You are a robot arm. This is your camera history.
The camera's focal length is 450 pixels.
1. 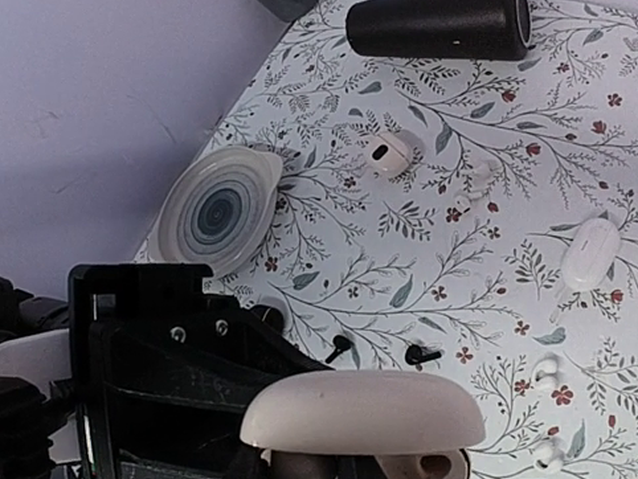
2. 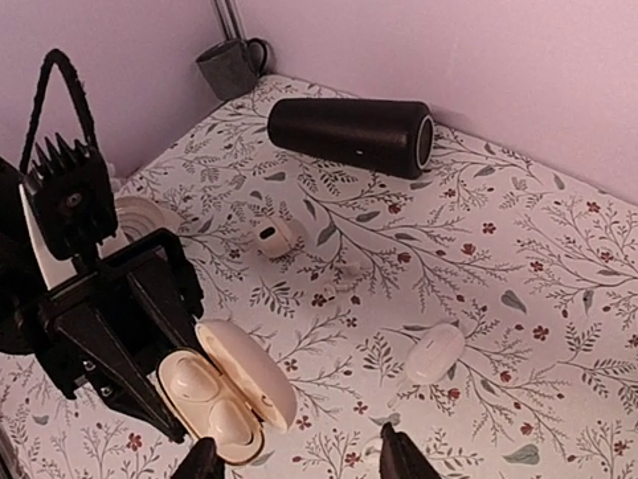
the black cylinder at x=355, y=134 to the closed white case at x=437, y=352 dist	10.9in
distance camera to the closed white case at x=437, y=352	15.7in
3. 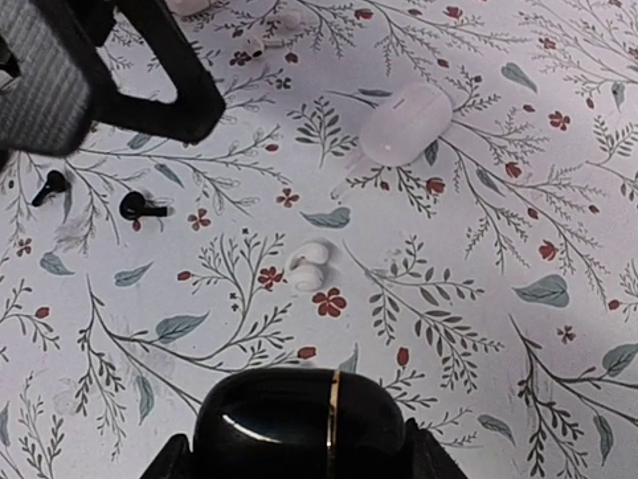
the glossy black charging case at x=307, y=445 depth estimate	3.0in
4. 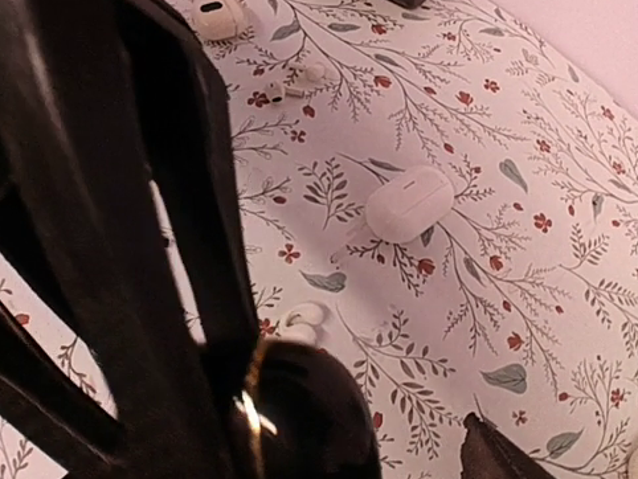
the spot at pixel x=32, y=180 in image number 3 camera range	11.3in
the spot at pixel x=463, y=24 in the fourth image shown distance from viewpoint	16.5in
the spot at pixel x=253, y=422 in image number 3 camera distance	3.1in
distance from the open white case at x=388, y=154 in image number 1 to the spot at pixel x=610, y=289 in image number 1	10.1in
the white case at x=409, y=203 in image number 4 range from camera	10.9in
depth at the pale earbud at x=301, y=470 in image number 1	3.2in
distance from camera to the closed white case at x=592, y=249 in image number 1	12.8in
